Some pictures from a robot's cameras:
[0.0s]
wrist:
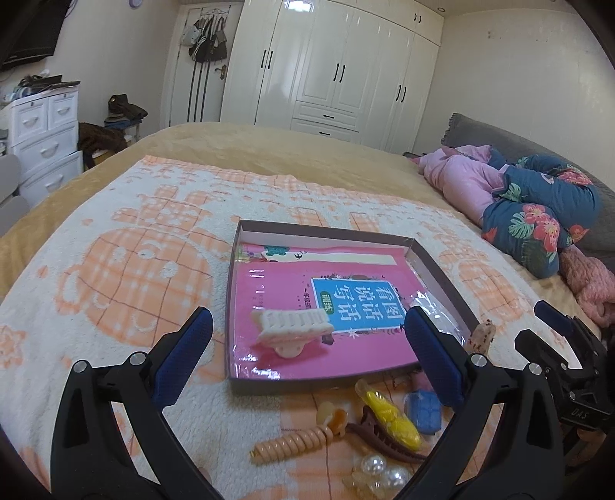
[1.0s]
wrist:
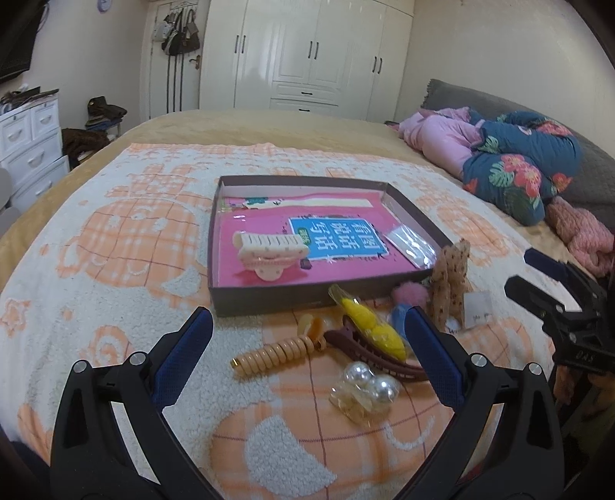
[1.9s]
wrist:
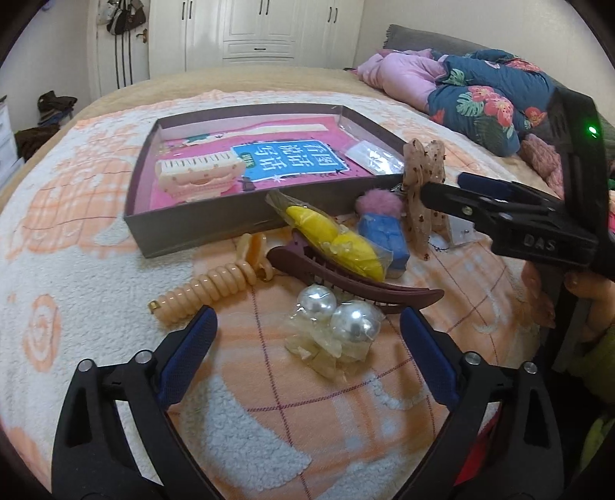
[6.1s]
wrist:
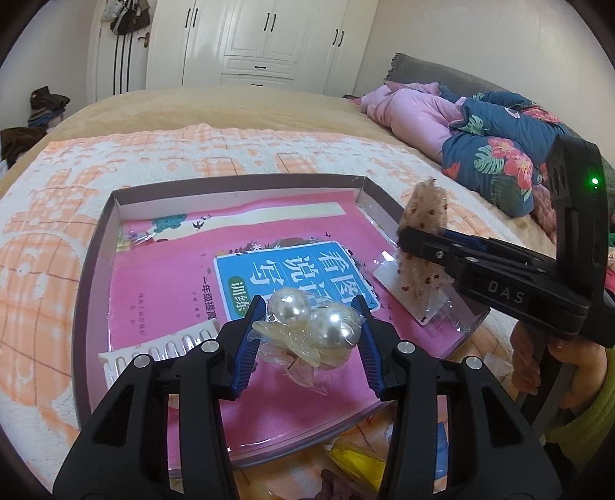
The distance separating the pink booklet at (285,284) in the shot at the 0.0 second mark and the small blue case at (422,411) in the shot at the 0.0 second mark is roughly 0.21 meters.
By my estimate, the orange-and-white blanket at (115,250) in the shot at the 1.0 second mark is 0.23 meters from the camera.
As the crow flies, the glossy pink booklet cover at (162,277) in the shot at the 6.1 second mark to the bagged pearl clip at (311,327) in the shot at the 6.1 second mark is 0.14 meters.
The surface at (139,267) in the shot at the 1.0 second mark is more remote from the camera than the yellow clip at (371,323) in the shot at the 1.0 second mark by 0.05 meters.
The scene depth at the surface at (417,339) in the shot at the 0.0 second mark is 0.09 meters.
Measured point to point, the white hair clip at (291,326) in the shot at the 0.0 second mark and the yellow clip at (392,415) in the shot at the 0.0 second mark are 0.12 meters apart.
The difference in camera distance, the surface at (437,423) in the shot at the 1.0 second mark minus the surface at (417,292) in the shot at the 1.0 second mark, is -0.09 meters.
